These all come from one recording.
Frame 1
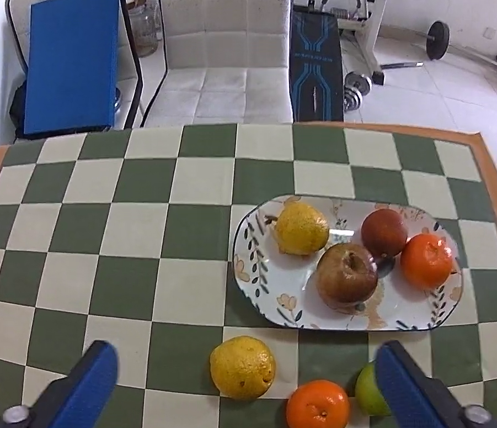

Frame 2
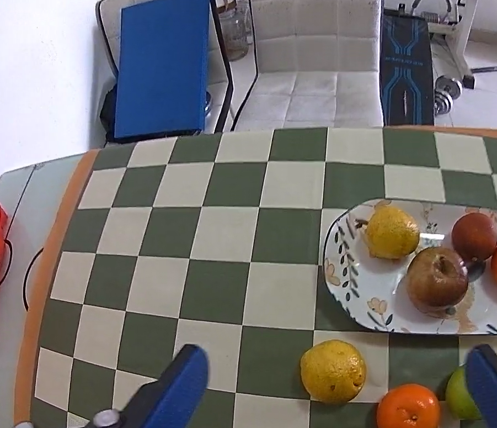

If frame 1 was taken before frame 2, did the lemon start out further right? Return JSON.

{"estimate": "no"}

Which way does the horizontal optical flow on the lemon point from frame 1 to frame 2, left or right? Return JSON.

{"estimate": "right"}

